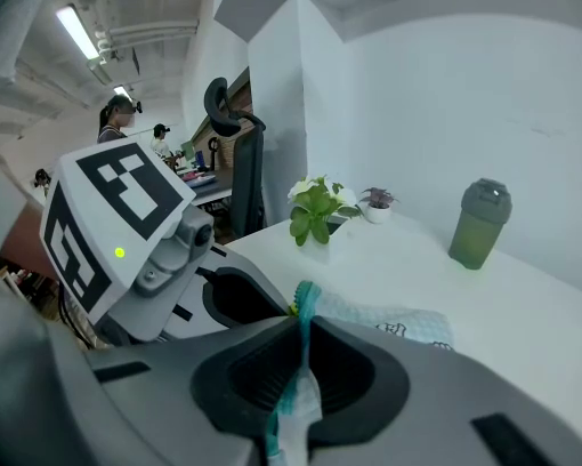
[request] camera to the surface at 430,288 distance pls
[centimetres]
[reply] 20.3 cm from the camera.
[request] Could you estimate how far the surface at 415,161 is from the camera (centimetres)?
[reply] The depth is 39.9 cm.
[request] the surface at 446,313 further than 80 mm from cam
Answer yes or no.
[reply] yes
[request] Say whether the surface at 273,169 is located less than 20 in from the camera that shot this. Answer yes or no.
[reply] no
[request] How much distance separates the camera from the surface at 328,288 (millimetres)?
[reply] Close to 241 mm.
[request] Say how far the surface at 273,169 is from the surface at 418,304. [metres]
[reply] Straight line: 0.714 m.
